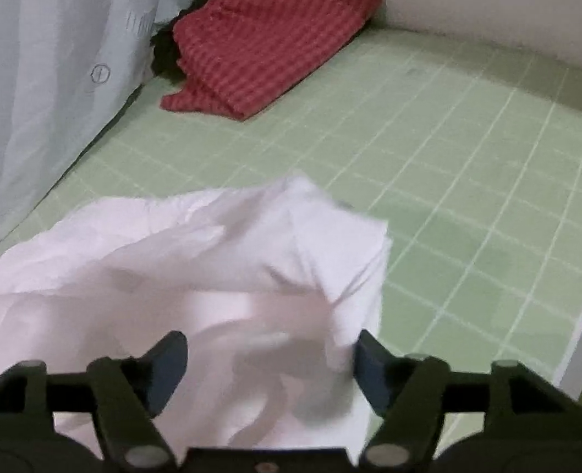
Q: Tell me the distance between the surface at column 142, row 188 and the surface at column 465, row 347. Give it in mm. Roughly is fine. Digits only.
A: 349
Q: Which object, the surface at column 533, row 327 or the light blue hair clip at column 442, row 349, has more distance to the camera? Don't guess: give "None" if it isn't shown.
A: None
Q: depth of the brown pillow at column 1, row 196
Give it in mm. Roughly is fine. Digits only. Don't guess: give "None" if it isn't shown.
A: None
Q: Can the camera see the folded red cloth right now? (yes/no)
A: Yes
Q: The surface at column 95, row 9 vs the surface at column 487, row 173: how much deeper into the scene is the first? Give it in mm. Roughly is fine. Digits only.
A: 129
